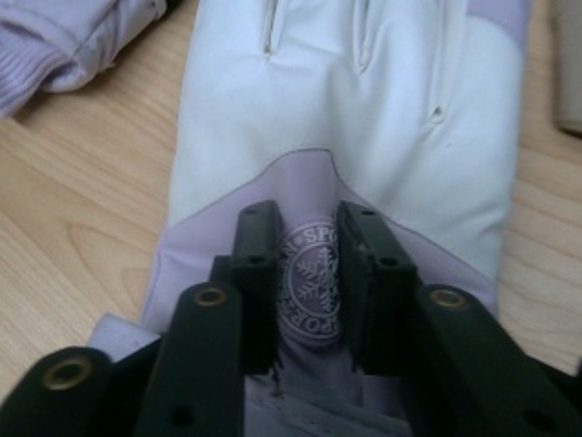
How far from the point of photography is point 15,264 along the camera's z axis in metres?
0.134

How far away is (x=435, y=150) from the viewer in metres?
0.112

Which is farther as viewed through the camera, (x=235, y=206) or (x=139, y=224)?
(x=139, y=224)

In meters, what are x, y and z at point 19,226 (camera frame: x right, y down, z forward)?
(-0.102, 0.003, 0.141)

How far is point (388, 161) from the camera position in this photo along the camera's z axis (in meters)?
0.112

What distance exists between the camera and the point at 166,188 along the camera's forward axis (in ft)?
0.473

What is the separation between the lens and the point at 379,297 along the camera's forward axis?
2.95 inches

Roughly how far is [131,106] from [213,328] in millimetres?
131

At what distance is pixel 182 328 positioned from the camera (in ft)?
0.202

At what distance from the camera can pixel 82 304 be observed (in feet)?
0.415

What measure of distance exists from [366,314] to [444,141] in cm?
6.0

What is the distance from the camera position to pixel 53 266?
13.3cm

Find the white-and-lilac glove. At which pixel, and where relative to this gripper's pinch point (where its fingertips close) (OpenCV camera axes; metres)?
(355,117), offset (0.016, -0.035, 0.001)

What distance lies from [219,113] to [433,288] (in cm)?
7.2

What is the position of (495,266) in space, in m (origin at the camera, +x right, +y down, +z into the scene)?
(0.054, 0.013, 0.107)

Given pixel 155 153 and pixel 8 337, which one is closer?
pixel 8 337

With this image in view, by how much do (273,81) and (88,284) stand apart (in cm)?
9.0

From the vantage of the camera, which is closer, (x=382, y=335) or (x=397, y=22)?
(x=382, y=335)
